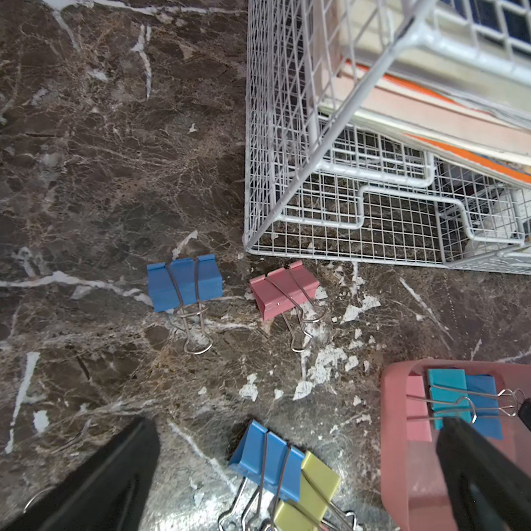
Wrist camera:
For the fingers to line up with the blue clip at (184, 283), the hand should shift 8.2 cm left.
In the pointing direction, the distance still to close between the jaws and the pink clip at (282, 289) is 14.3 cm.
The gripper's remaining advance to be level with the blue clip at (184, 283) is 12.4 cm.
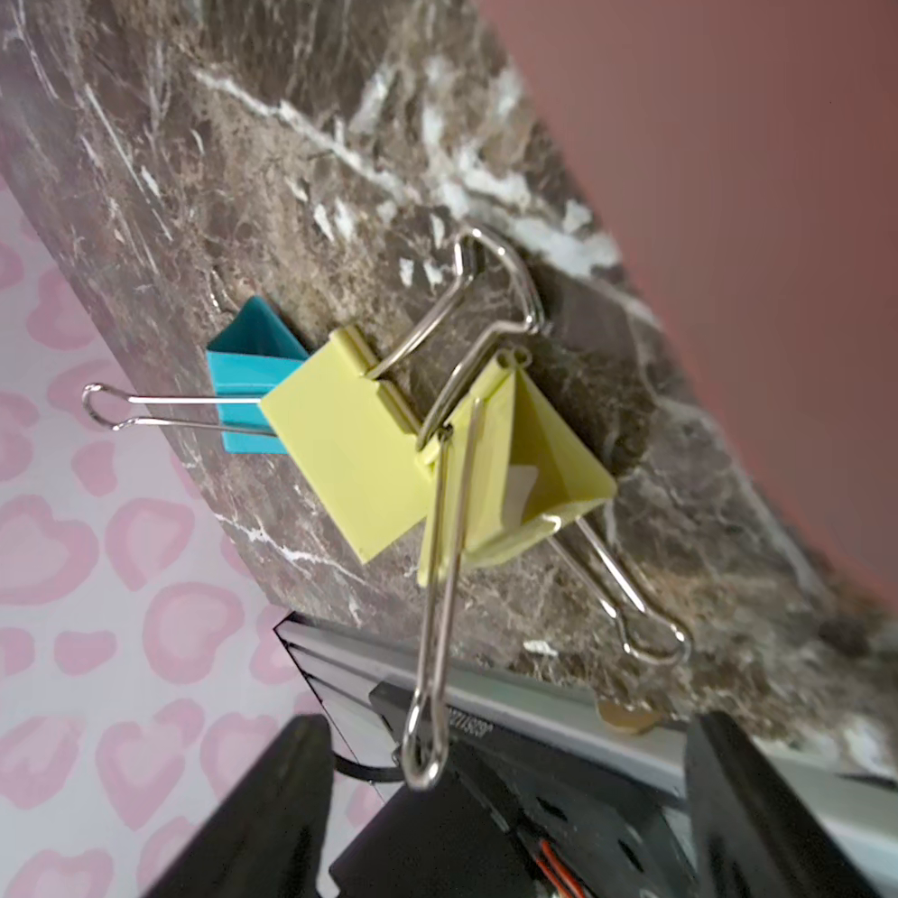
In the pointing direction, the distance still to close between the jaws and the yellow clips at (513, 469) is 2.8 cm.
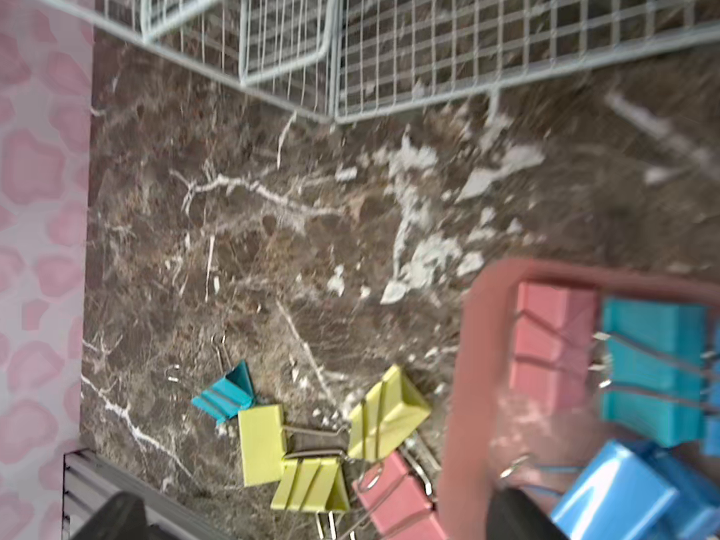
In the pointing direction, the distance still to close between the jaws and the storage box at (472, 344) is 13.8 cm.
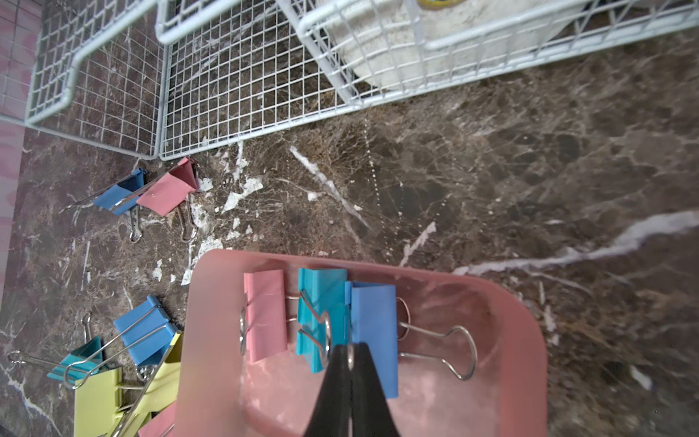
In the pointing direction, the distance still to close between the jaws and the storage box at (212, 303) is 6.2 cm.
